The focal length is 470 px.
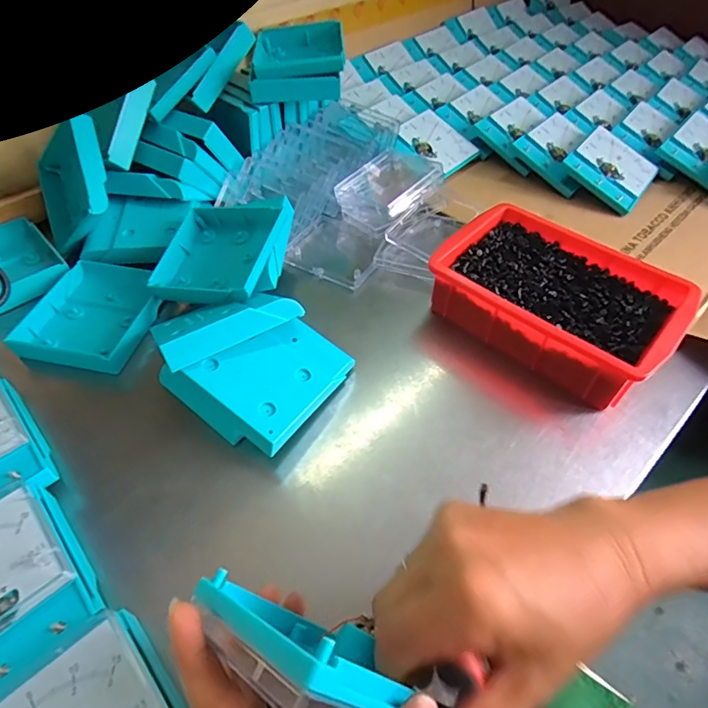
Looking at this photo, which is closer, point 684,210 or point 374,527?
point 374,527

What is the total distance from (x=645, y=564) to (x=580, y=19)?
101.3cm

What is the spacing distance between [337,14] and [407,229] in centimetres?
38.4

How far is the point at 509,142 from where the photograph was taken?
60.1 centimetres

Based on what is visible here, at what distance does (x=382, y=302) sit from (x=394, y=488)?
0.667 ft

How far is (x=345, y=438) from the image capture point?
37.7 centimetres

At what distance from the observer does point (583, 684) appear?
1.405 ft

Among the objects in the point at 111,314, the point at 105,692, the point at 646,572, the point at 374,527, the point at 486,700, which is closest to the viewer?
the point at 486,700

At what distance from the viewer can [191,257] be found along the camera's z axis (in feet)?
1.56

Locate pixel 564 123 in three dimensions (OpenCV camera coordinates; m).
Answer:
(0.277, -0.303, 0.617)

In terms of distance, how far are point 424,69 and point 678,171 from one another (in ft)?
1.28

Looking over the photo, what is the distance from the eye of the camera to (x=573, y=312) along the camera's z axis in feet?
1.39

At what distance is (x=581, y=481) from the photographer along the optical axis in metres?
0.35

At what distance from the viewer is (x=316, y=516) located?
338 millimetres

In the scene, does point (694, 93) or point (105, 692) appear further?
point (694, 93)

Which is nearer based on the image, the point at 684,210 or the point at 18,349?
the point at 18,349

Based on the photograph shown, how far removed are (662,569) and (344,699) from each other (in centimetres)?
15.0

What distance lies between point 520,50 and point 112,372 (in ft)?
2.65

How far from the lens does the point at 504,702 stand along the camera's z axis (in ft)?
0.59

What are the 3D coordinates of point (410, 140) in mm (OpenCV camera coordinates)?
(72, -272, 598)

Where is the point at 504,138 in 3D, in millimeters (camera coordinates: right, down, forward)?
(193, -277, 604)

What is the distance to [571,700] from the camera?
1.371ft

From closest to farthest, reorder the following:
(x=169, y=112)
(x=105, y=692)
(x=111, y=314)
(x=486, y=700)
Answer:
(x=486, y=700)
(x=105, y=692)
(x=111, y=314)
(x=169, y=112)
